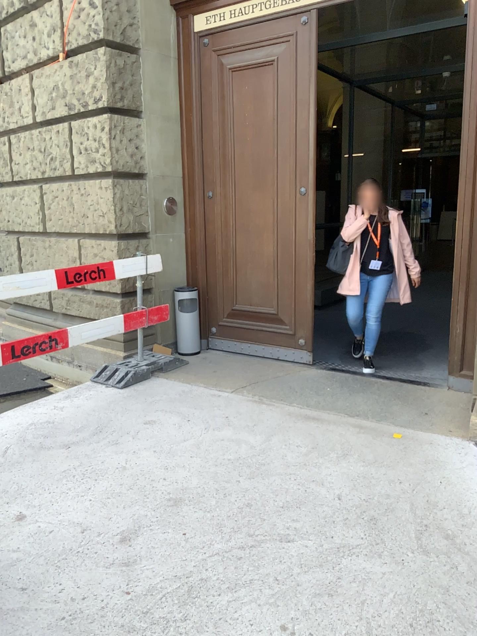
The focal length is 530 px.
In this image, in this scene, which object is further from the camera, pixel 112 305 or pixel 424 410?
pixel 112 305

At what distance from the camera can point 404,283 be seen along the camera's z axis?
4.45 m

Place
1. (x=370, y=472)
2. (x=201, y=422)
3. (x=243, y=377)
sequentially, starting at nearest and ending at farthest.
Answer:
(x=370, y=472) < (x=201, y=422) < (x=243, y=377)

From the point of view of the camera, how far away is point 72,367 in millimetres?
4508

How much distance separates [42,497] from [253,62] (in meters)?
3.63

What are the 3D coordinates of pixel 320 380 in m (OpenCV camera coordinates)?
(0.64, 0.51, 4.18)

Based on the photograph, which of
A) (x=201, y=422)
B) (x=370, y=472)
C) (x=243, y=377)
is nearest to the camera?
(x=370, y=472)

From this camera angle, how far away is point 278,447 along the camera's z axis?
10.2 ft

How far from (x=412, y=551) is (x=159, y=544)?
3.54 feet

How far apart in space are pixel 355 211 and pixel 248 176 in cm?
97

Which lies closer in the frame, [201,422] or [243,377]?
[201,422]

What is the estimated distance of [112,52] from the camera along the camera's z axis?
4.34 meters

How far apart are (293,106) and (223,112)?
2.25 feet

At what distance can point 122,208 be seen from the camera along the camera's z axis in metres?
4.56

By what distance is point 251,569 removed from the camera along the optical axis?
2143 millimetres

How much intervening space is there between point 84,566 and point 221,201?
11.0ft

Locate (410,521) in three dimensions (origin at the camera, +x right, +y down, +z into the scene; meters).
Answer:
(0.77, 0.93, 2.40)

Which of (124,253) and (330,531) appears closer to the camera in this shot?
(330,531)

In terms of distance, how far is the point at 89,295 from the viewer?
4723mm

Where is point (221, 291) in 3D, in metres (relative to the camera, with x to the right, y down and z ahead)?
(-0.17, -0.24, 4.99)

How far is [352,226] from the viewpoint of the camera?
14.5ft

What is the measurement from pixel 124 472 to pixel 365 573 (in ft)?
4.56

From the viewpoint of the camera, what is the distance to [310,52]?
414cm
